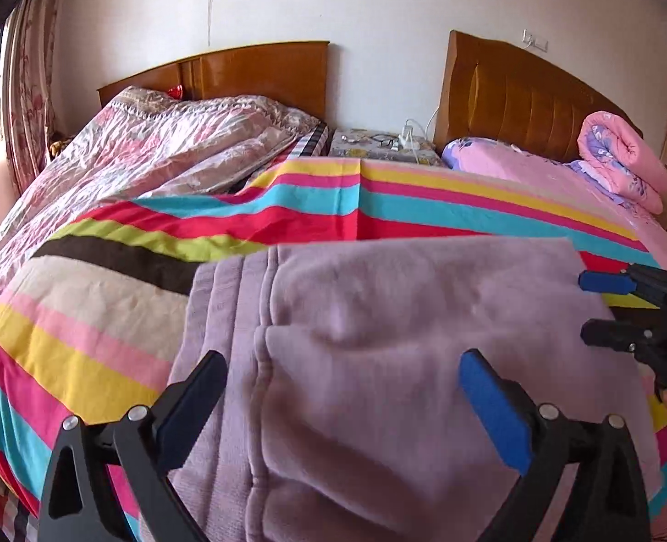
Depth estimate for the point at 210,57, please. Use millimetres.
1083

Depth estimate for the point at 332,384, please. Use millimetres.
114

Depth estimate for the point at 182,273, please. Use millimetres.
228

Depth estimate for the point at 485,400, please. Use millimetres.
84

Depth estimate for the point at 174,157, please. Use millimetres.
729

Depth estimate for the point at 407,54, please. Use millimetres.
1110

